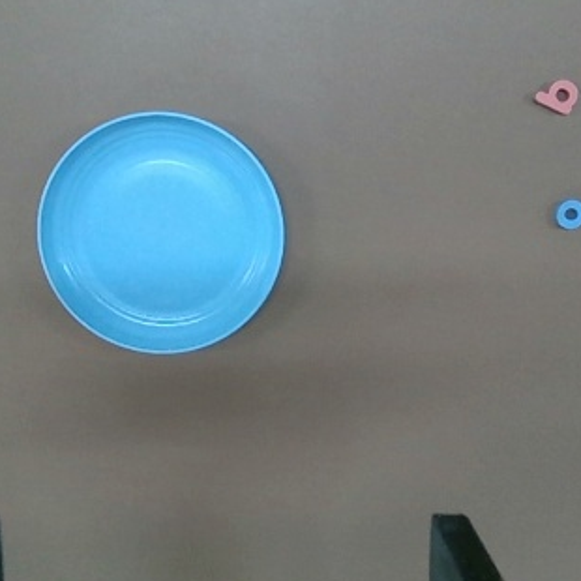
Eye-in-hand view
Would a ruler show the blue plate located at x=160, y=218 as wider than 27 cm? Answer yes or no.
no
